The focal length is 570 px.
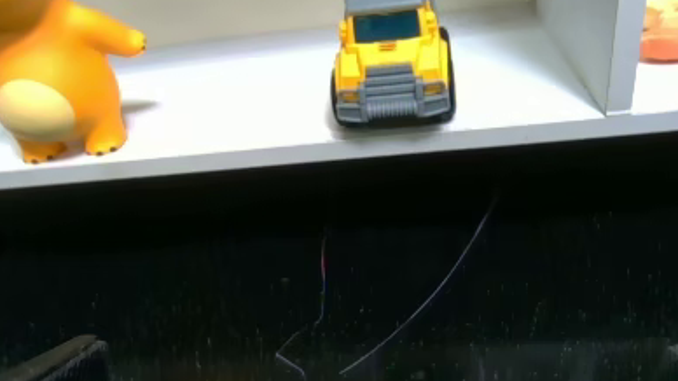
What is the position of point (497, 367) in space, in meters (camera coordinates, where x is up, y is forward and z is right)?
(-0.088, 0.278, 0.079)

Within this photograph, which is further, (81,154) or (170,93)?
(170,93)

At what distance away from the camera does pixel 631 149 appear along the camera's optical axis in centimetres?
42.6

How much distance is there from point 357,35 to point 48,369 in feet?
0.72

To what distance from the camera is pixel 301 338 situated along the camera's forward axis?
0.31 m

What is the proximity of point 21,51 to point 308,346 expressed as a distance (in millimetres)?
215

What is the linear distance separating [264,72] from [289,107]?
0.07 metres

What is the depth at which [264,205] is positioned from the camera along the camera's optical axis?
0.44 m

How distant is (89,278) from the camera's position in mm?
389

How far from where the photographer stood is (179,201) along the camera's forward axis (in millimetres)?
458

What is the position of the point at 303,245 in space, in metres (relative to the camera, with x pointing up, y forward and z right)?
(-0.038, 0.385, -0.024)

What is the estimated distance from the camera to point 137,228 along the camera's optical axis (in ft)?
1.43

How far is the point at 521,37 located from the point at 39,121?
303mm

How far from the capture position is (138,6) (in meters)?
0.47

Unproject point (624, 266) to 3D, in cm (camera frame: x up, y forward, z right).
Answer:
(-4.4, 32.4, 16.6)

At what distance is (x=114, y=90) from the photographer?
329 mm

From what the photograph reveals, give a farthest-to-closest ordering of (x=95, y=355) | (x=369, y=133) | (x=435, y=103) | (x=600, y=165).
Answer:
(x=600, y=165) → (x=369, y=133) → (x=435, y=103) → (x=95, y=355)

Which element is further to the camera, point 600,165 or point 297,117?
point 600,165

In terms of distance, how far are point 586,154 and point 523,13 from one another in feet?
0.39

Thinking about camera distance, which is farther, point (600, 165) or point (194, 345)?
point (600, 165)

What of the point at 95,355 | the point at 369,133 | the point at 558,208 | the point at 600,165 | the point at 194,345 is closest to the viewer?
the point at 95,355

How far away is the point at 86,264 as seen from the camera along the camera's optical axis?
40.5 centimetres

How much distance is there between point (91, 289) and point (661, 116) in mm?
356
